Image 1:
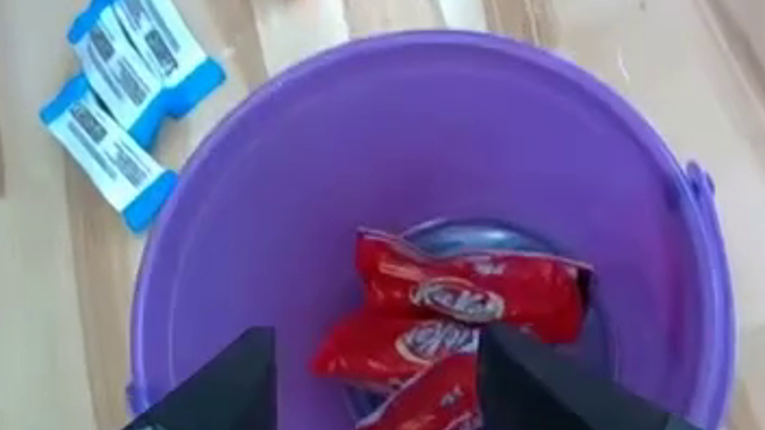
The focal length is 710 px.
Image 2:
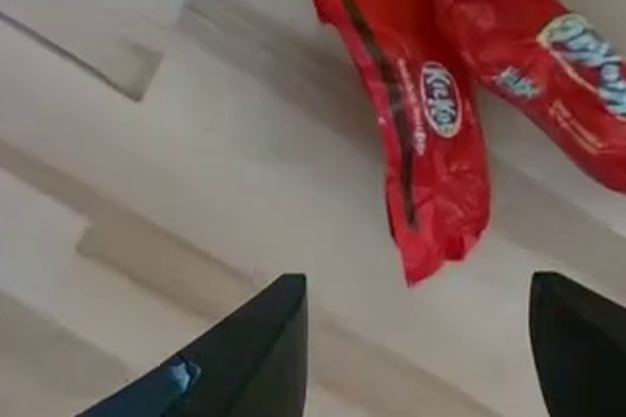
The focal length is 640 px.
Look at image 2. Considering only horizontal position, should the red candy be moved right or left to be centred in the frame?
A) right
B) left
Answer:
B)
